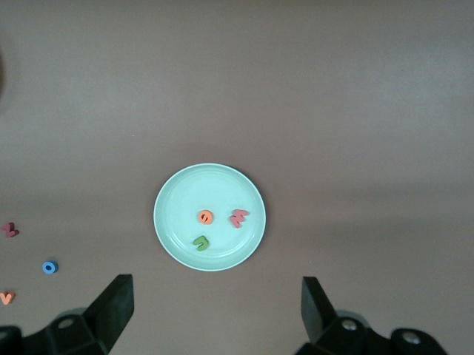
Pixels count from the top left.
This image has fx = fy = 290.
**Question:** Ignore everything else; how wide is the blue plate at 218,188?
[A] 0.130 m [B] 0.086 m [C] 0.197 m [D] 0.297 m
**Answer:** [C] 0.197 m

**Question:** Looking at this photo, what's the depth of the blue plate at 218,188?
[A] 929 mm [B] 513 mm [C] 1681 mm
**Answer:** [B] 513 mm

